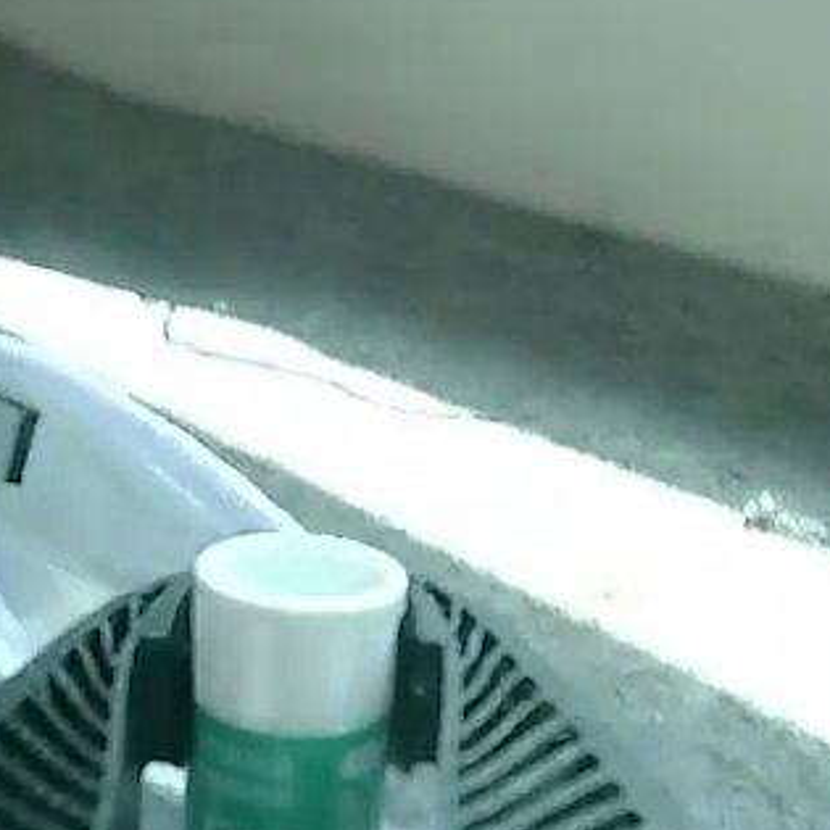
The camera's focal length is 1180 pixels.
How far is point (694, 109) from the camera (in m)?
0.497
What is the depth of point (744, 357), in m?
0.480
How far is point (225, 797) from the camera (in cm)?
11.4
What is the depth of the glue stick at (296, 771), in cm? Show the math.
Real size ~ 1.9 cm
Opposite edges: (187, 768), (382, 775)
Size in pixels = sqrt((382 - 187)**2 + (775 - 768)**2) = 195 px
Depth = focal length * real size / size in pixels = 1180 * 1.9 / 195 = 11.5 cm
